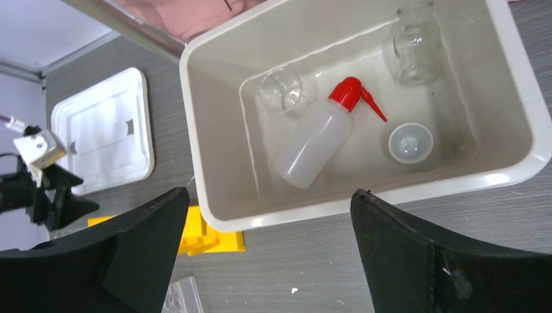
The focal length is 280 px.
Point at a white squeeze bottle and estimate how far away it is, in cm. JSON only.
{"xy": [325, 126], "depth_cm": 33.8}
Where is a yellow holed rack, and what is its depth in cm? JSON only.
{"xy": [217, 239], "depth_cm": 43.3}
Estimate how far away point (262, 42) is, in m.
0.335
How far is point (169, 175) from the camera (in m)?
0.501
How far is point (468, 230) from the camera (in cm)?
31.4
